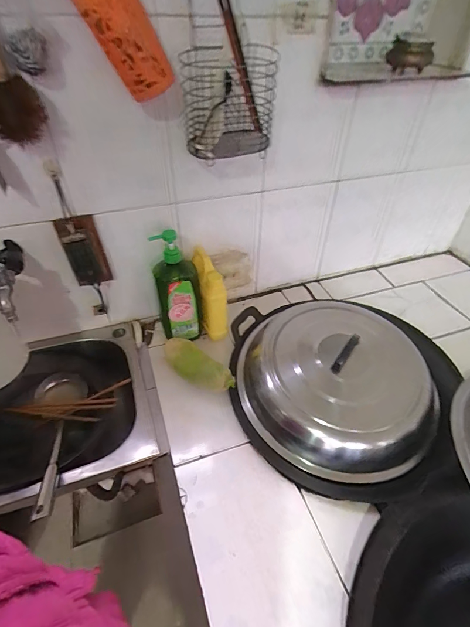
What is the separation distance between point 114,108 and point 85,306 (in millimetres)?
432

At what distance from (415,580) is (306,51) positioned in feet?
3.019

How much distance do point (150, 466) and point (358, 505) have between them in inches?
40.63

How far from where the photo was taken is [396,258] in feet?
3.650

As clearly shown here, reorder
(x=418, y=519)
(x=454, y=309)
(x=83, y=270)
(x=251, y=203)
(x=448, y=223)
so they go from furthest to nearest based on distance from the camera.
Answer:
(x=448, y=223) → (x=454, y=309) → (x=251, y=203) → (x=83, y=270) → (x=418, y=519)

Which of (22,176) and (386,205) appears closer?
(22,176)

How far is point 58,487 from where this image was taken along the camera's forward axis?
58.5cm

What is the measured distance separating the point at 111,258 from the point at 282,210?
419 mm

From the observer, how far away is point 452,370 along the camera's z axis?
31.36 inches

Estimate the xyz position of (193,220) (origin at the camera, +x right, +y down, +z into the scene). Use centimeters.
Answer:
(-9.3, -20.8, 76.7)

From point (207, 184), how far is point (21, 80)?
33.4 centimetres

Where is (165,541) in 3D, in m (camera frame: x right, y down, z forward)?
(-0.242, 0.794, 1.192)

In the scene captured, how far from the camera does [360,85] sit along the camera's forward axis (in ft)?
2.364

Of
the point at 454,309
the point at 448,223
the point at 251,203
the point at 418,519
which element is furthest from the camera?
the point at 448,223

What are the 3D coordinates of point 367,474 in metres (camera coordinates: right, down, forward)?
(0.249, 0.303, 0.641)

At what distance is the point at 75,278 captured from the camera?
734mm

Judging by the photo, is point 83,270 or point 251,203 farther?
point 251,203

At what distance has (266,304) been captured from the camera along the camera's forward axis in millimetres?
1003

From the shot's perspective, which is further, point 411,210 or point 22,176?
point 411,210

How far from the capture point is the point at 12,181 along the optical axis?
0.585 meters

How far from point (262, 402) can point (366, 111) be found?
69.1 cm

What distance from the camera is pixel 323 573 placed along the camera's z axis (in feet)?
1.641

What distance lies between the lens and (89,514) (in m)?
1.326
